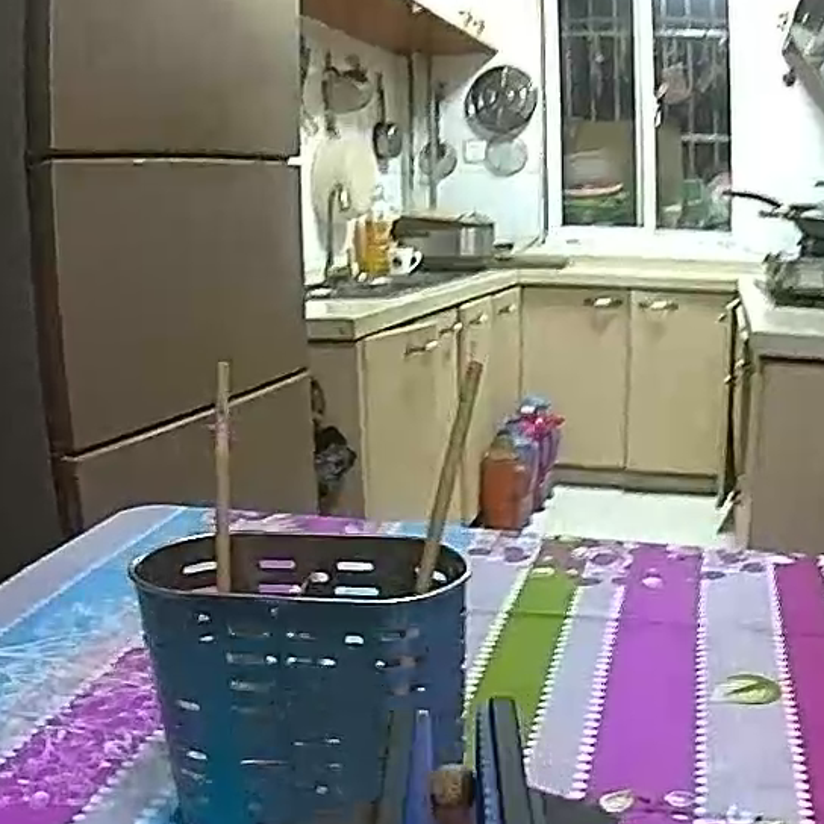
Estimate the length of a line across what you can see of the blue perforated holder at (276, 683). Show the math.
Actual size ≈ 14.1 cm
Edge pixels: (158, 693), (462, 693)
Size in the image = 462 − 158 = 304 px
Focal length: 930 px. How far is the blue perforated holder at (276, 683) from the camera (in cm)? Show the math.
Distance = focal length × actual size / size in the image = 930 × 14.1 / 304 = 43.1 cm
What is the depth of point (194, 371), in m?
1.230
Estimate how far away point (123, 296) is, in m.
1.075
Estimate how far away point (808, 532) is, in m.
1.765
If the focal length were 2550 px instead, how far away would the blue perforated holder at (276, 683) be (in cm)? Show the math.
Distance = focal length × actual size / size in the image = 2550 × 14.1 / 304 = 118.3 cm
